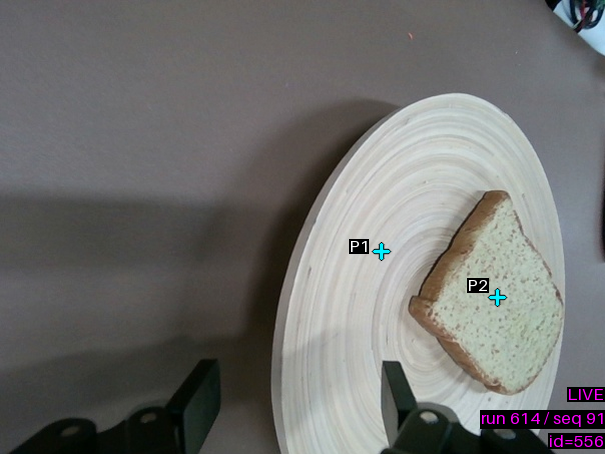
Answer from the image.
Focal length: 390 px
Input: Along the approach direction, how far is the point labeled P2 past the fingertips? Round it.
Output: 0.13 meters
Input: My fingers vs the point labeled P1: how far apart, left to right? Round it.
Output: 0.05 meters to the right
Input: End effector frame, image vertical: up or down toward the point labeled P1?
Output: up
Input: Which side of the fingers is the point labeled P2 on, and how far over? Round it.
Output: 0.14 meters to the right
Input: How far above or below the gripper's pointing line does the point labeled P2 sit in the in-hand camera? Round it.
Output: 0.01 meters up
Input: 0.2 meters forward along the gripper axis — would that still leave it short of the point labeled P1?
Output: no
